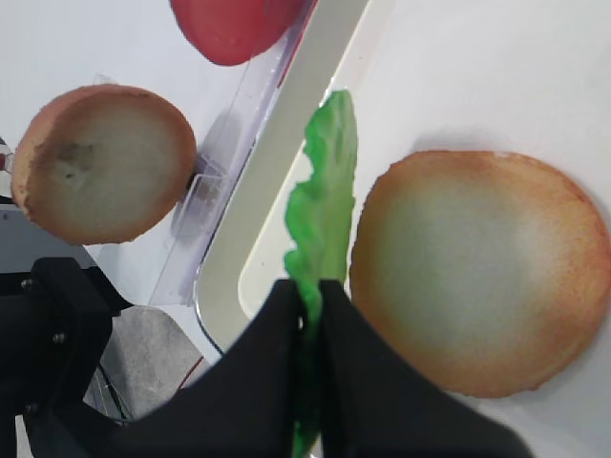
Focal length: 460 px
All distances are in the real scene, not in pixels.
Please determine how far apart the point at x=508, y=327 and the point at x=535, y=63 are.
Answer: Roughly 10.2 cm.
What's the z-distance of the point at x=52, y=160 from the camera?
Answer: 22.5 cm from the camera.
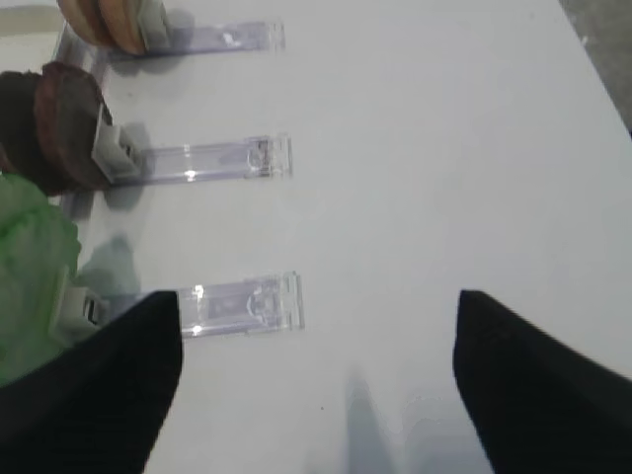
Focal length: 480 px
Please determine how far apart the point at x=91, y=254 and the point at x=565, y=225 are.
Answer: Roughly 34.1 cm.
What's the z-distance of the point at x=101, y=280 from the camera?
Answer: 33.9 cm from the camera.
